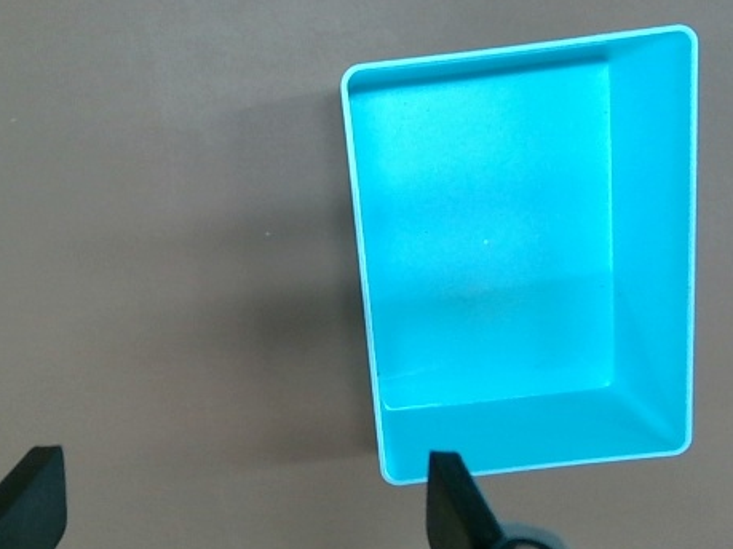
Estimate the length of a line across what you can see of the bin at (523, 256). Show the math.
Actual size ≈ 25.3 cm
Edge pixels: (361, 274), (694, 238)
Apparent size = √((694 - 361)² + (274 - 238)²) = 335 px
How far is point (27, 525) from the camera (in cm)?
12.8
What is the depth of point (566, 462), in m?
0.47
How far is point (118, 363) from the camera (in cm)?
57.1
